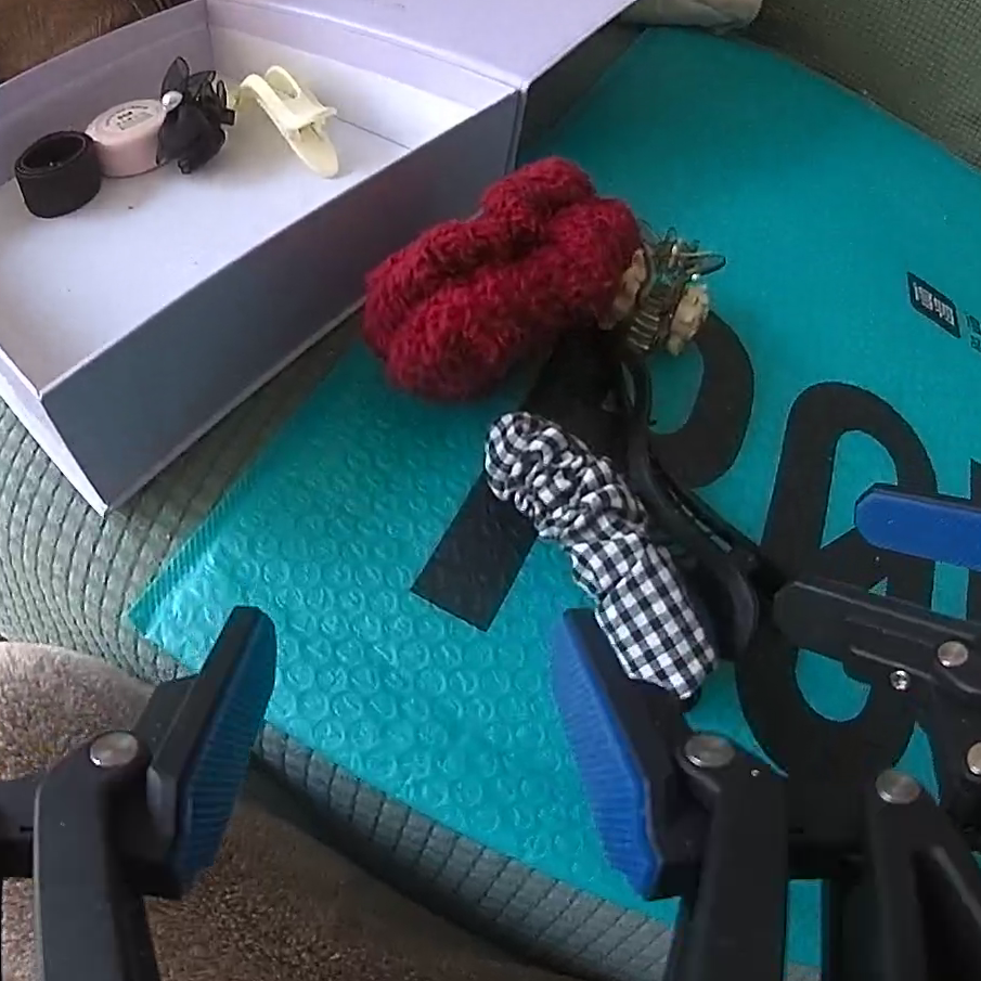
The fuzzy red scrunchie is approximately 4.3 centimetres in width.
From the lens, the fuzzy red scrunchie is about 17.8 centimetres away.
